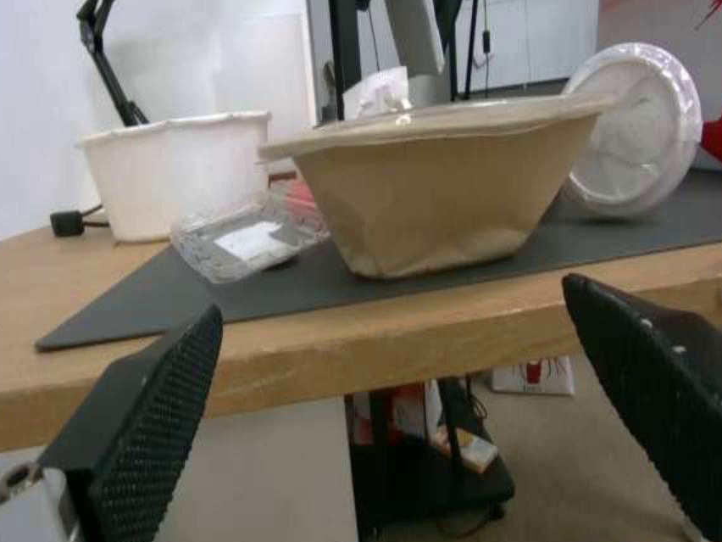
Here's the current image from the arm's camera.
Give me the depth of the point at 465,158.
approx. 0.191 m
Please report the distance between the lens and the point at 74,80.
approx. 0.754 m
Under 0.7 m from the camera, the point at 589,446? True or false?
false
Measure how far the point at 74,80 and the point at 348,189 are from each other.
approx. 0.800 m
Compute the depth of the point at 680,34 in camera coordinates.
approx. 0.380 m
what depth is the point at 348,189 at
approx. 0.201 m
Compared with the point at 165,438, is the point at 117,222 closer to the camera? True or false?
false
